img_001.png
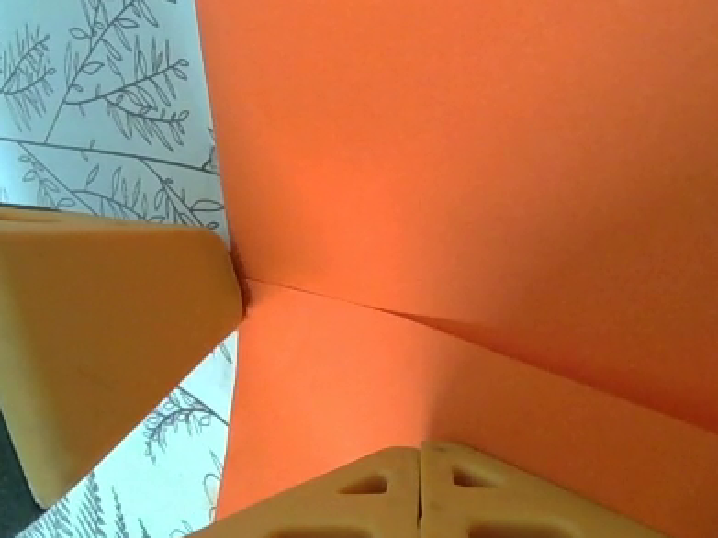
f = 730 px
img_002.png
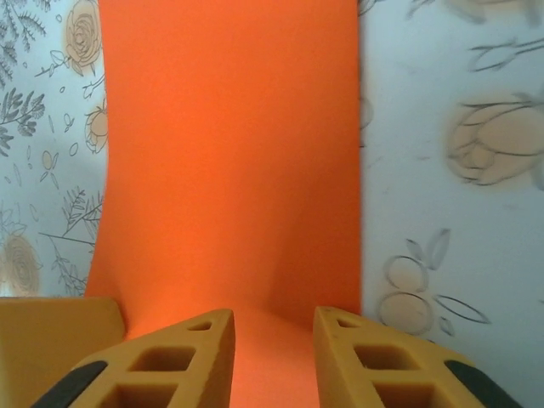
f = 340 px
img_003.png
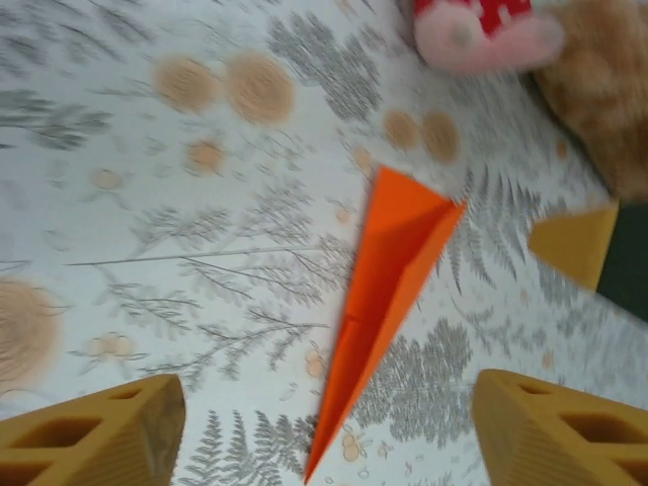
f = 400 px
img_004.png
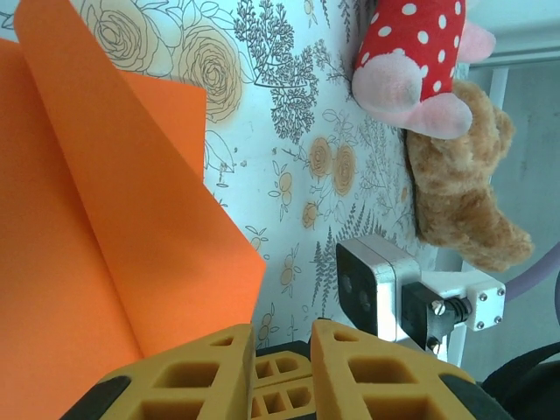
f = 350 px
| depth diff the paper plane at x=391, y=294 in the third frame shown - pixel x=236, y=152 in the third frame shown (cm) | 3.9 |
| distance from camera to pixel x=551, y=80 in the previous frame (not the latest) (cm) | 33.9 |
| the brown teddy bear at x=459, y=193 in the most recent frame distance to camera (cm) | 37.6 |
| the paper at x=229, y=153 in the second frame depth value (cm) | 10.4 |
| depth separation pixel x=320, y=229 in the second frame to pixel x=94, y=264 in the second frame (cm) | 6.0 |
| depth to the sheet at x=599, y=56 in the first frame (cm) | 6.2 |
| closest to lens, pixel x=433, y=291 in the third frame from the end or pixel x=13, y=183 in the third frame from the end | pixel x=433, y=291 in the third frame from the end |
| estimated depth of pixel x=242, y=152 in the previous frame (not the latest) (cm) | 22.0 |
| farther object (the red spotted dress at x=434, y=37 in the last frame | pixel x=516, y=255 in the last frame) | pixel x=516, y=255 in the last frame |
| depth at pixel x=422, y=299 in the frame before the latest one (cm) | 28.3 |
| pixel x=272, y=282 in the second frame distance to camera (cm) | 10.1 |
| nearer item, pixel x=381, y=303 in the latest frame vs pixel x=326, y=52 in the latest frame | pixel x=381, y=303 in the latest frame |
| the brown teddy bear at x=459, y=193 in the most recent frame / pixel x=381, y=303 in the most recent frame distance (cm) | 27.9 |
